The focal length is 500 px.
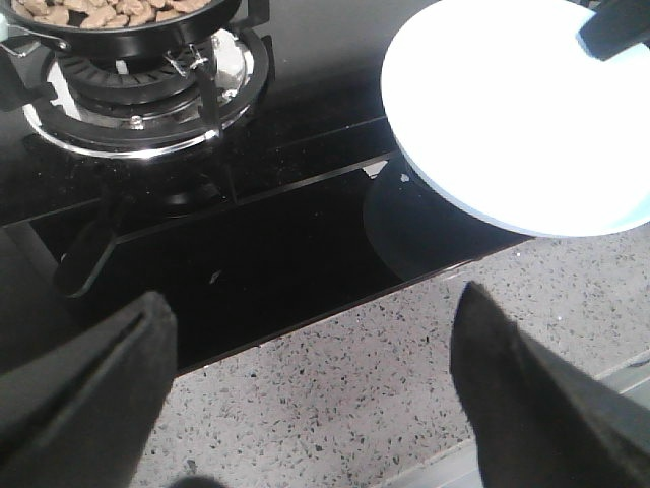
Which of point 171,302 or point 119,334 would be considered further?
point 171,302

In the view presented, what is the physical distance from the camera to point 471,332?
103 mm

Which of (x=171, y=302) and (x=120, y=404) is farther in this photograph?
(x=171, y=302)

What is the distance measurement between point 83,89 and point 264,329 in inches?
8.28

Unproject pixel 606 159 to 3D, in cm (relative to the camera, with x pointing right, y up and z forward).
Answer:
(16.3, 3.6, 29.2)

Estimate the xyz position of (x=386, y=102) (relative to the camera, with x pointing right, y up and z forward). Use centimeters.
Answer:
(3.6, 7.0, 29.4)

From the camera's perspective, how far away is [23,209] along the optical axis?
31.2 cm

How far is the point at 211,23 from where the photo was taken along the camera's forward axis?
311mm

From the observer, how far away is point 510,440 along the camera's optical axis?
0.088 metres

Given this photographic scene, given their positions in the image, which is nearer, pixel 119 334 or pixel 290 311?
pixel 119 334

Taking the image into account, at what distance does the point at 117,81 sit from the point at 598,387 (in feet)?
1.114

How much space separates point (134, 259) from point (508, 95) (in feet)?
0.834

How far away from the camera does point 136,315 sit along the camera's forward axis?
9.3 centimetres

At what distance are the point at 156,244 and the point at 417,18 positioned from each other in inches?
8.45

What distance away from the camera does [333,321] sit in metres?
0.276

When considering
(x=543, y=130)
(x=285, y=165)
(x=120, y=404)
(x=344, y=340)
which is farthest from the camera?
(x=285, y=165)

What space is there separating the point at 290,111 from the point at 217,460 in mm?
241

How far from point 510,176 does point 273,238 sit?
14.4 centimetres

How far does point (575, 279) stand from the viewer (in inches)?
11.47

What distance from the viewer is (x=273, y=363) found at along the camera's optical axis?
10.26 inches

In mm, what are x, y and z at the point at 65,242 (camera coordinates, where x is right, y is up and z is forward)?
(-155, -12, 298)

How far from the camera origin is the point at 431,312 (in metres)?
0.280

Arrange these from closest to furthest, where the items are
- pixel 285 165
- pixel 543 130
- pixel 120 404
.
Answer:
1. pixel 120 404
2. pixel 543 130
3. pixel 285 165
